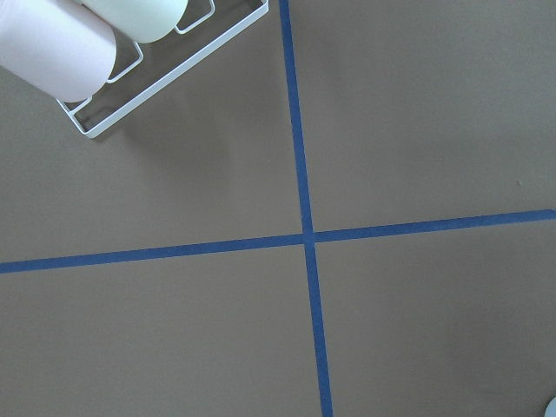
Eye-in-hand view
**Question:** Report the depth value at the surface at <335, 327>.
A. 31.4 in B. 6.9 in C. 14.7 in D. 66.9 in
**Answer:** C

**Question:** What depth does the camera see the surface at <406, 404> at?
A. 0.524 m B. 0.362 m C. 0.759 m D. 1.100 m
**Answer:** B

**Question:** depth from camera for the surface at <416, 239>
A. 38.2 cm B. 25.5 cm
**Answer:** A

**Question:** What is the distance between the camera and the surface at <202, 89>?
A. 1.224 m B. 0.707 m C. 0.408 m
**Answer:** C

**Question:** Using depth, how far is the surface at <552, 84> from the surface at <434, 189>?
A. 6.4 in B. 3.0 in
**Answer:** A

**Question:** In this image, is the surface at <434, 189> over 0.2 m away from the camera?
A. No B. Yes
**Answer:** B

